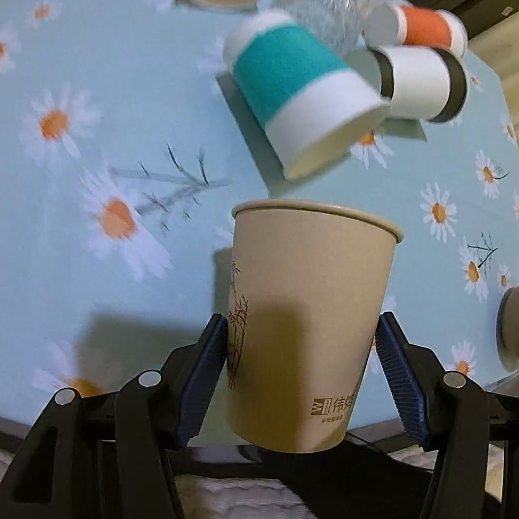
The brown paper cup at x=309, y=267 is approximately 51 millimetres in width.
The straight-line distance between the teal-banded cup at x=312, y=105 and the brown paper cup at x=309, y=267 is 86 millimetres.
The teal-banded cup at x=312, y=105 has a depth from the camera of 138 millimetres.
